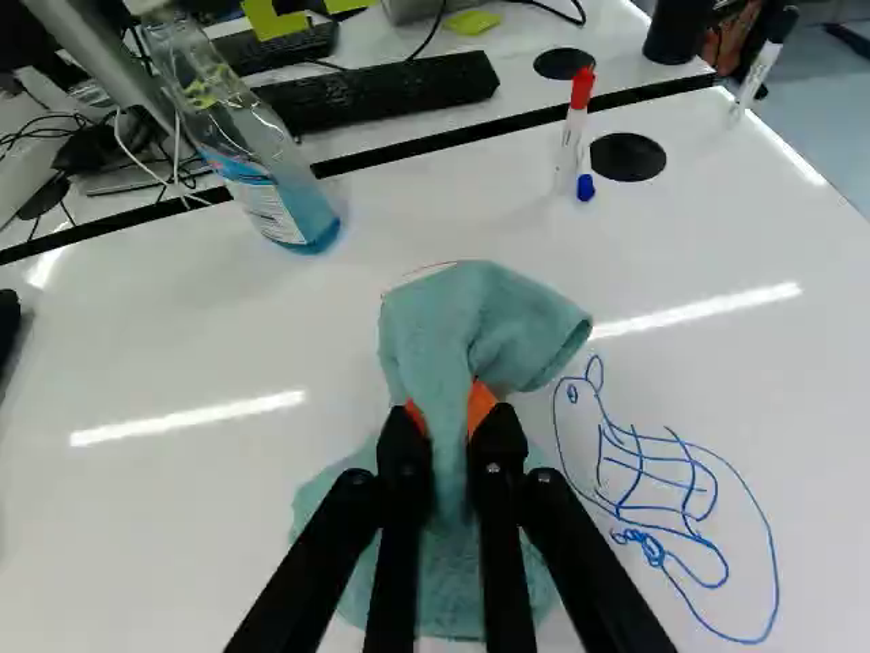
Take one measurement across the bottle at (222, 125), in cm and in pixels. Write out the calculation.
Actual span: about 6.6 cm
Edges: (197, 145), (258, 98)
Span in the image = sqrt((258 - 197)^2 + (145 - 98)^2) = 77 px
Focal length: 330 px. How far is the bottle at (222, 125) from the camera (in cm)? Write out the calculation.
Depth = focal length * actual span / span in the image = 330 * 6.6 / 77 = 28.3 cm
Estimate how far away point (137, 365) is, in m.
0.330
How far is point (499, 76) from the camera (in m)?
0.488
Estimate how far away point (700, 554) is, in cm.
21.5
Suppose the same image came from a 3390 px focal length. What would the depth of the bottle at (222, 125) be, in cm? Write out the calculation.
Depth = focal length * actual span / span in the image = 3390 * 6.6 / 77 = 290.6 cm
